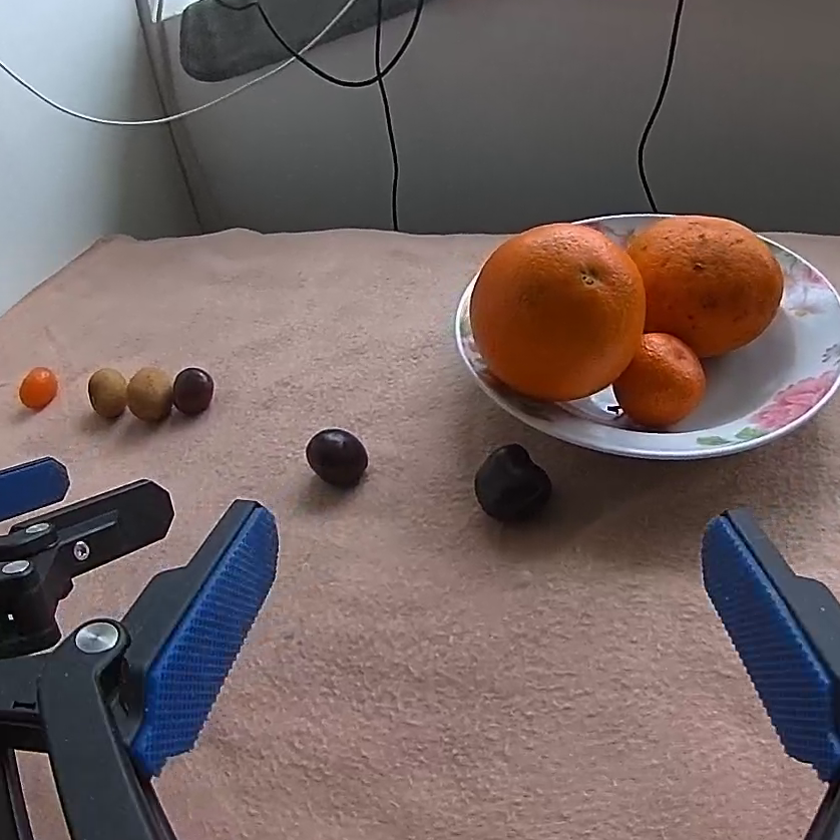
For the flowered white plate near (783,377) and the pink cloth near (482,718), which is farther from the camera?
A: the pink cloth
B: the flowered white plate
B

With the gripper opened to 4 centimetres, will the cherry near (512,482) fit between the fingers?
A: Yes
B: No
A

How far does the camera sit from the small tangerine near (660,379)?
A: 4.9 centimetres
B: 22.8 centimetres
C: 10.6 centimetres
B

